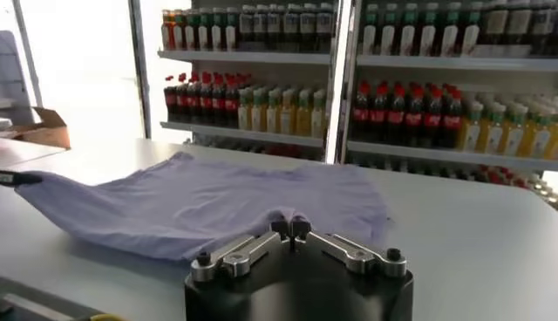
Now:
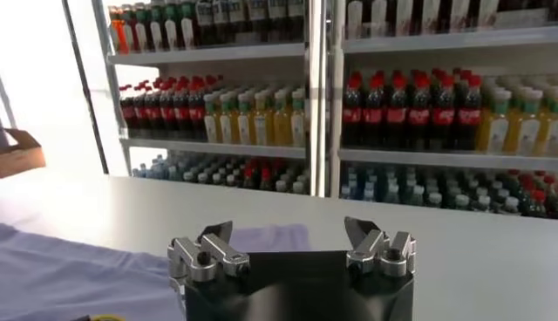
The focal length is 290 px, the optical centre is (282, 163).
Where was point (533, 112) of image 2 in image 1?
[498, 122]
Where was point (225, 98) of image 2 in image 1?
[257, 93]
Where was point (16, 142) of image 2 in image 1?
[41, 120]
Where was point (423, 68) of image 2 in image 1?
[419, 81]
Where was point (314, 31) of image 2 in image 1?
[338, 47]
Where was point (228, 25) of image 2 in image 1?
[266, 35]
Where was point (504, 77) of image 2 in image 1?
[482, 93]
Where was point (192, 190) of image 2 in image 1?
[253, 156]
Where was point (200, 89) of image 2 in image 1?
[235, 84]
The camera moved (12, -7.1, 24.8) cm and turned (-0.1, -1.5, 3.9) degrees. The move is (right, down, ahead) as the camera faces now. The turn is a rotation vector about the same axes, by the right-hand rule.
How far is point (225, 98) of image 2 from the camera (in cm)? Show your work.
Match in image 1: (257, 93)
Lens distortion: small
Without the rotation = (257, 93) rotated by (0.1, 1.5, -3.9) degrees = (260, 94)
Disparity in x = 260 - 225 = 35 px
Pixels from centre = 260 - 282 = -22 px
Depth = (focal length * move right - pixels from centre * move ahead) / disparity = (290 * 12 - (-22) * 24.8) / 35 = (3480 - (-545.6)) / 35 = 4025.6 / 35 = 115.0 cm
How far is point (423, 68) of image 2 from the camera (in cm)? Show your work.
Match in image 1: (419, 81)
Lens distortion: small
Without the rotation = (419, 81) rotated by (0.1, 1.5, -3.9) degrees = (422, 70)
Disparity in y = 70 - 68 = 2 px, too small to triangulate
Estimated depth ≈ 116.2 cm
